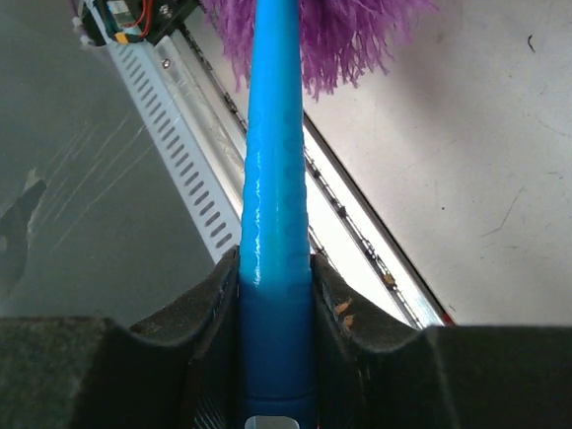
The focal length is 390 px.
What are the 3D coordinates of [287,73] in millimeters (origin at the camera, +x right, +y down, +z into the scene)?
(0, -44, 122)

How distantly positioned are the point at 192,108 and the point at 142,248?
13.7 cm

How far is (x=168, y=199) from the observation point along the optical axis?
35.6cm

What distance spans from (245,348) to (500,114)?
0.221m

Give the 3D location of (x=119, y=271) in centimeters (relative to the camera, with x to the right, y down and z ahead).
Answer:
(-16.1, 5.5, 37.5)

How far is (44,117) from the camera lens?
0.455 metres

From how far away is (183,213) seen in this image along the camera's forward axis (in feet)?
1.137

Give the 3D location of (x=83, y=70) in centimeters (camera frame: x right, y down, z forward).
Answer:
(-22.6, -16.1, 43.1)

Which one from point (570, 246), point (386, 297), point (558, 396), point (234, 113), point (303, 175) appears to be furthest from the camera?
point (234, 113)

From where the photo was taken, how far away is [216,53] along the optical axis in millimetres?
348

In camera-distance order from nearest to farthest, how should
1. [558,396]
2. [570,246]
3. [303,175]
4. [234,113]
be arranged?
[558,396] < [303,175] < [570,246] < [234,113]

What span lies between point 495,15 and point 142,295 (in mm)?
352

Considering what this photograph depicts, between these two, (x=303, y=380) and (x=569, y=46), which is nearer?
(x=303, y=380)

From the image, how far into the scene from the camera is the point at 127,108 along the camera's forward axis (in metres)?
0.392

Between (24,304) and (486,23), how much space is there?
0.519 meters

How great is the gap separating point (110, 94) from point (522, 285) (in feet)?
1.327

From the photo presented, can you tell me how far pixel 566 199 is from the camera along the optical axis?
22.1cm

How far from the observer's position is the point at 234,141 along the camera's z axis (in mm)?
329

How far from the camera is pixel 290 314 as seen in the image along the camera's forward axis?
0.334 feet

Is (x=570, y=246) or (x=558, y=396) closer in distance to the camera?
(x=558, y=396)

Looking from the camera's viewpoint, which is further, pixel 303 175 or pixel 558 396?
pixel 303 175

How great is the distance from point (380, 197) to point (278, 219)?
17.3cm

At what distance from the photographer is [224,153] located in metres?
0.332
